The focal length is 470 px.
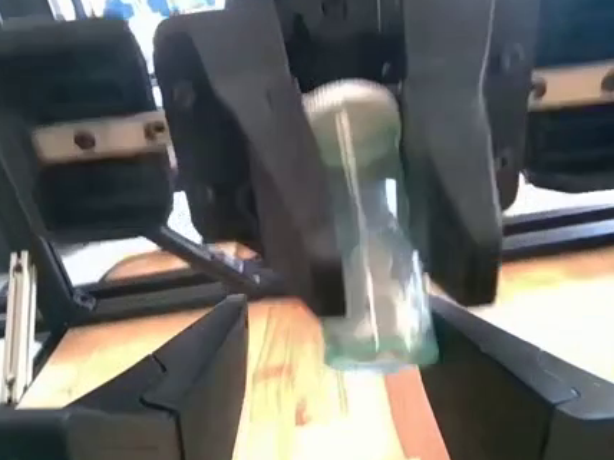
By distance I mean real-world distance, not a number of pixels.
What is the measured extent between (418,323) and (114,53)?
94 millimetres

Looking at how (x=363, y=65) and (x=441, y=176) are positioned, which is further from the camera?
(x=363, y=65)

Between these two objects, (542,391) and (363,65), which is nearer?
(542,391)

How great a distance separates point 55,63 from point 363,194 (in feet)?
0.27

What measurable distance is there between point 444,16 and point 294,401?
34.4 centimetres

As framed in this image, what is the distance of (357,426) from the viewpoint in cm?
35.2

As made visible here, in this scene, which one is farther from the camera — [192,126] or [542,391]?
[192,126]

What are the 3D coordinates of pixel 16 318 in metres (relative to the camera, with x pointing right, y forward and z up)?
(-0.302, 0.470, -0.093)

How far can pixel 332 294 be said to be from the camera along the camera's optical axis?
3.04 inches

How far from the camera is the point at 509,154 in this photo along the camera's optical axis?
11.2 centimetres

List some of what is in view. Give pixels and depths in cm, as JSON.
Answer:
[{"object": "green-tinted bottle", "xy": [378, 334], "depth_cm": 8.5}]

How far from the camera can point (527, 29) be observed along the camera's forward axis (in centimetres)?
10.4

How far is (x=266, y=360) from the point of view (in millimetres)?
436

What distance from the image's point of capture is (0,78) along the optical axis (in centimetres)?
11.3

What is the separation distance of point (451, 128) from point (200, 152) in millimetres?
62

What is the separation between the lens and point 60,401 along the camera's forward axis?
0.43 meters

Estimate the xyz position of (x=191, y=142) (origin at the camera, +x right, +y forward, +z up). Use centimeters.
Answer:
(-2.9, 11.5, 2.2)

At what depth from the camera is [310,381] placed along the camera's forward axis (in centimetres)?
40.1
